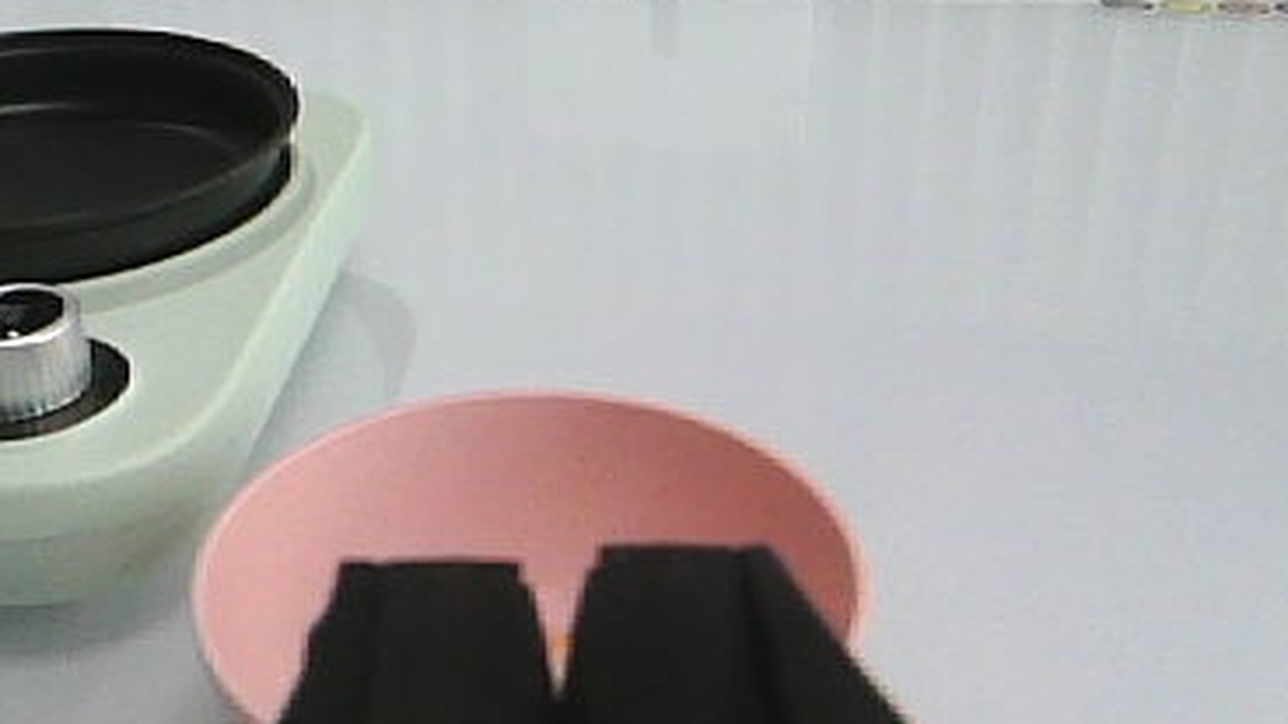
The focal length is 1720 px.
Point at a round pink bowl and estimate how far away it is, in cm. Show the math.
Position in the image: (533, 480)
Opposite edges: (193, 587), (819, 489)
Size in the image = √((819 - 193)² + (587 - 489)²) = 634 px
Physical size ≈ 13.0 cm
Depth = focal length · physical size / size in the image = 1720 · 13.0 / 634 = 35.3 cm
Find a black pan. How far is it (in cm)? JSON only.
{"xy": [75, 152], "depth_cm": 54.6}
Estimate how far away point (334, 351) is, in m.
0.539
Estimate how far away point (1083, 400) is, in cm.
51.0
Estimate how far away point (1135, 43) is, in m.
0.809
